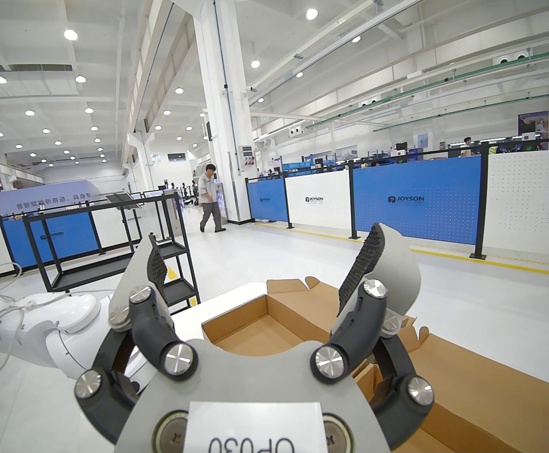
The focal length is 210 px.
The straight-line distance between the surface at (291, 139) and the surface at (179, 98) is 301 cm.
In the real scene, the surface at (116, 153) and the surface at (106, 159) are separated by 33 cm, point to point.
The camera's distance to the surface at (350, 251) comes out to 268 cm.
The surface at (179, 98) appears at a camera distance of 509 cm.
Measured from the camera, the surface at (459, 192) is 207 cm away.
The depth at the surface at (116, 153) is 615 cm.
Along the camera's viewing axis, the surface at (291, 139) is 573 cm out.
